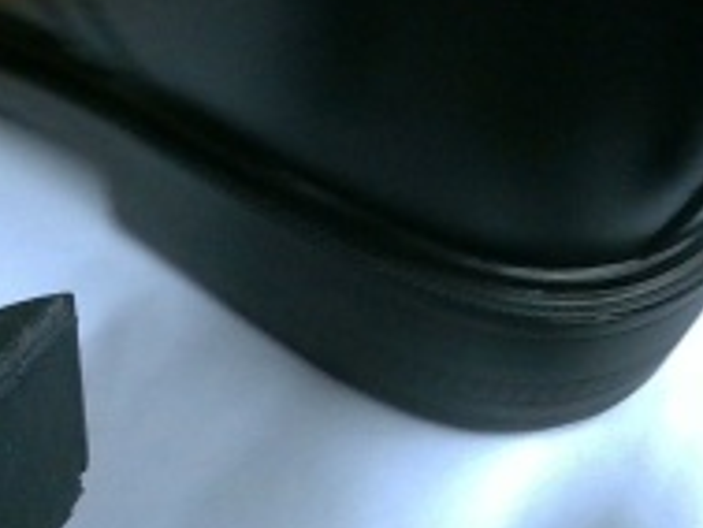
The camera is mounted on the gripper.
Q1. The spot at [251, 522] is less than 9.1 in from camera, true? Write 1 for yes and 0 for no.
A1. 1

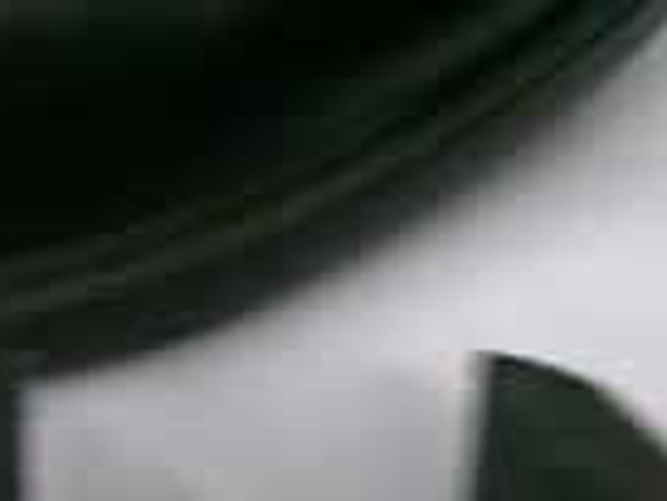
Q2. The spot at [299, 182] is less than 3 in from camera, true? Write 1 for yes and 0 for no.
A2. 0

